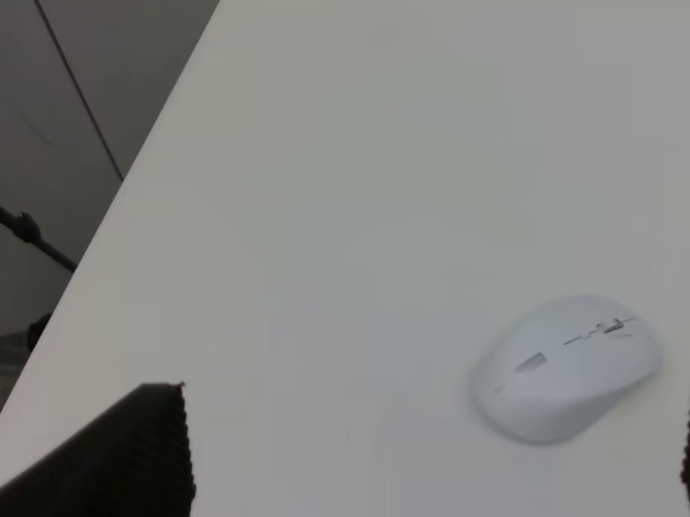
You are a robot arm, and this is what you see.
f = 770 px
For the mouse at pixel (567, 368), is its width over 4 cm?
Yes
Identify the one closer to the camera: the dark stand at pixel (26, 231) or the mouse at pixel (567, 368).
The mouse
